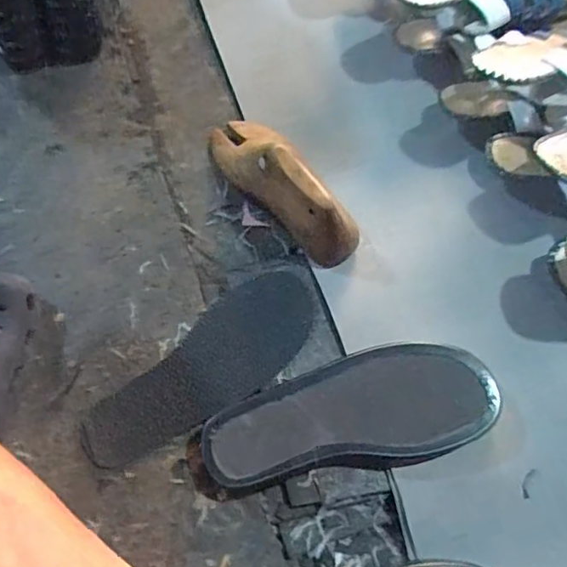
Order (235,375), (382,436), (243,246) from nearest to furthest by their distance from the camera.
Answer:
(382,436) → (235,375) → (243,246)

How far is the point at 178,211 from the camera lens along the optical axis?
2.029 ft

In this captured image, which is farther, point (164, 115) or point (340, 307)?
point (164, 115)

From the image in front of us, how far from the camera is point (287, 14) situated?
0.721 metres

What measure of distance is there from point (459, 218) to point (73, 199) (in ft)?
1.390

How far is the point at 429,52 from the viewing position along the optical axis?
67.1 centimetres

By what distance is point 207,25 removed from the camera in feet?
2.355

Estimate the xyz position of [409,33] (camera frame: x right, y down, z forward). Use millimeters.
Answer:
(149, -298, 680)

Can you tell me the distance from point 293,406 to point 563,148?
33.4 centimetres

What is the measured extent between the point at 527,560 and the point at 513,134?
1.338 feet

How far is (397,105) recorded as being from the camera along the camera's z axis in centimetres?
65.9

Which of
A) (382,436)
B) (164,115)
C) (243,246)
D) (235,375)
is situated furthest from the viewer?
(164,115)

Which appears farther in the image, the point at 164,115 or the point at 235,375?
the point at 164,115

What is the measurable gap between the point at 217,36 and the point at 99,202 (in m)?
0.270

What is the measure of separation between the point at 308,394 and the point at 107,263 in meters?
0.261

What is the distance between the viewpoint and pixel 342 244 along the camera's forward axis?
53.1 cm

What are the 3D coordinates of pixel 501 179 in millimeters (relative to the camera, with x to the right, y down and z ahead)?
(224, -107, 592)

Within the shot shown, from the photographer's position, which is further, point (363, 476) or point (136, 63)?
point (136, 63)

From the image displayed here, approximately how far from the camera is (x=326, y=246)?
1.750 feet

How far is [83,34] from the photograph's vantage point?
0.685 metres

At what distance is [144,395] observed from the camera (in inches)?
20.63

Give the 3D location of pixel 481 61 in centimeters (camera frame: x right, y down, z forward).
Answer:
(18.5, -20.8, 54.0)

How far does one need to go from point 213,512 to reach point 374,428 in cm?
15.9
